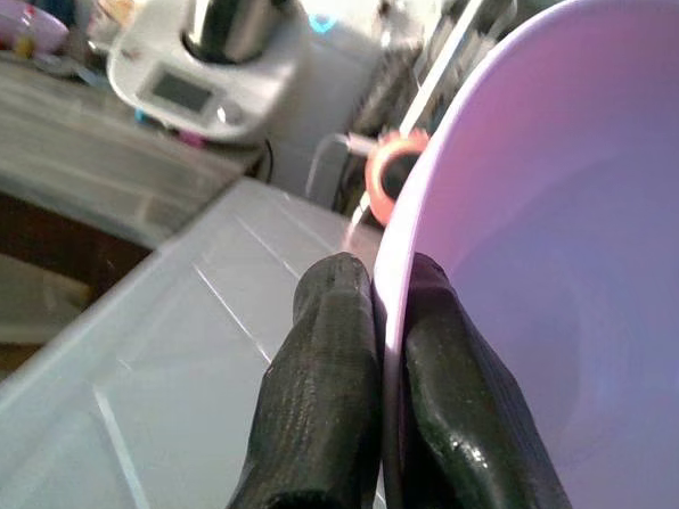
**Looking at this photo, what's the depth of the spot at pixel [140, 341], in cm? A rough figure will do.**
26

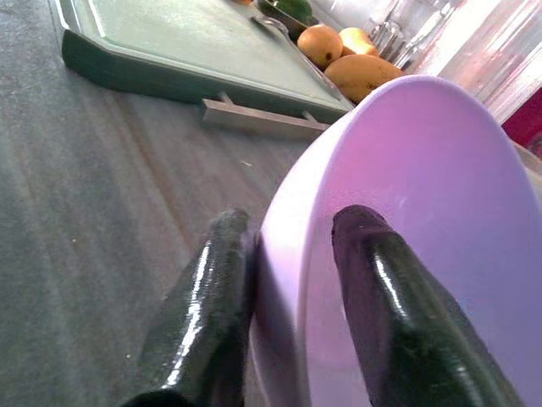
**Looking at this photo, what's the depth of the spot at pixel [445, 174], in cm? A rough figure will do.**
16

